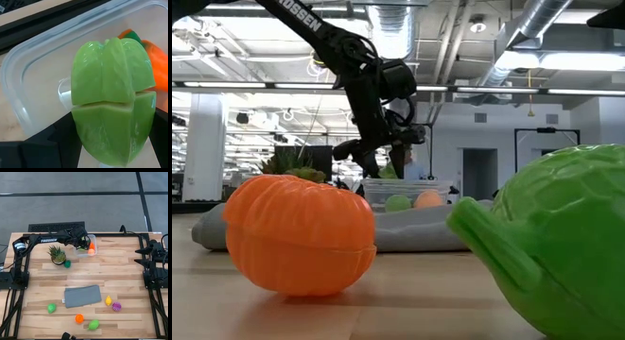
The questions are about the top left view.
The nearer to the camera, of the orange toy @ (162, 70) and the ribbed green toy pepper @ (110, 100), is the ribbed green toy pepper.
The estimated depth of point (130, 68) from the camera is 75 millimeters.
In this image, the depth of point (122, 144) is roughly 80 millimeters.
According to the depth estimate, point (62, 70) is 180 millimeters from the camera.
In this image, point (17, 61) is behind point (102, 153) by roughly 94 millimeters.
